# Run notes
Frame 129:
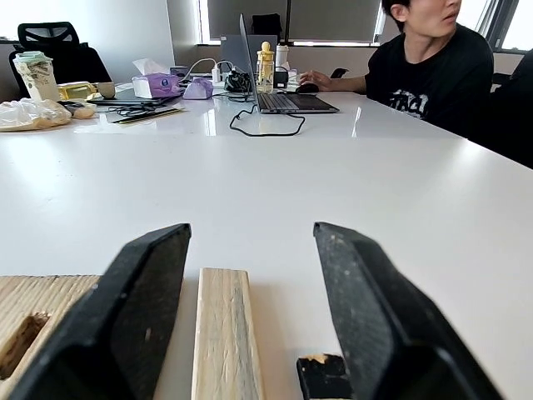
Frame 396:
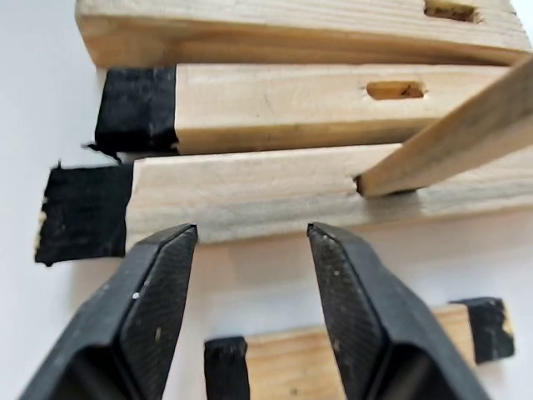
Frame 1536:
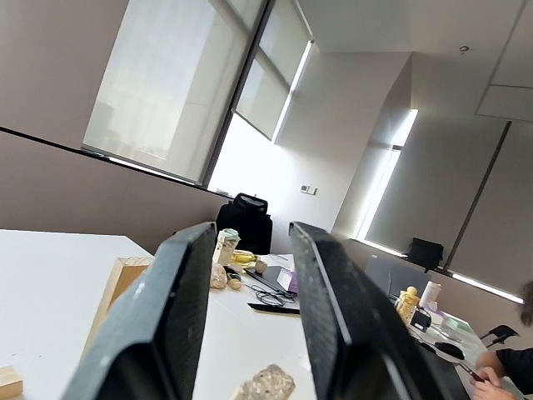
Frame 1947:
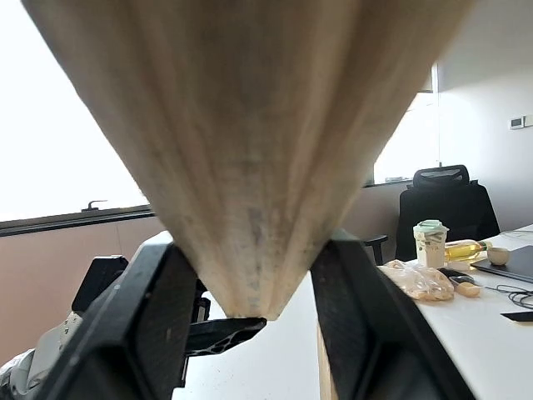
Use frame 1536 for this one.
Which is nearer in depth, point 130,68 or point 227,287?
point 227,287

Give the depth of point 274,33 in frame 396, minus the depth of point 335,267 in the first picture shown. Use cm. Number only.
3.6

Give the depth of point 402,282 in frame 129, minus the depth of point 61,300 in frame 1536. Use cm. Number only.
-40.9

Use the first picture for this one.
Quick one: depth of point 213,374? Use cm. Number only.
11.1

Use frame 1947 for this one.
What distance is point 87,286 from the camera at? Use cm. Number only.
17.0

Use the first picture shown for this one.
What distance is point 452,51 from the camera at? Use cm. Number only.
76.2

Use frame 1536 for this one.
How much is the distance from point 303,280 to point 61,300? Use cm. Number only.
56.5

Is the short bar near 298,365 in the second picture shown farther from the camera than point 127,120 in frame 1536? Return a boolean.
false

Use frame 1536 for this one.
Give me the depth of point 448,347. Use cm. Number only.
92.7

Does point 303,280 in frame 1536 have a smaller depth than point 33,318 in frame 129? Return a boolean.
true

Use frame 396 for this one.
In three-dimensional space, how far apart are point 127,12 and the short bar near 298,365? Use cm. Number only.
16.1

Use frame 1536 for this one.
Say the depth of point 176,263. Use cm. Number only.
6.8

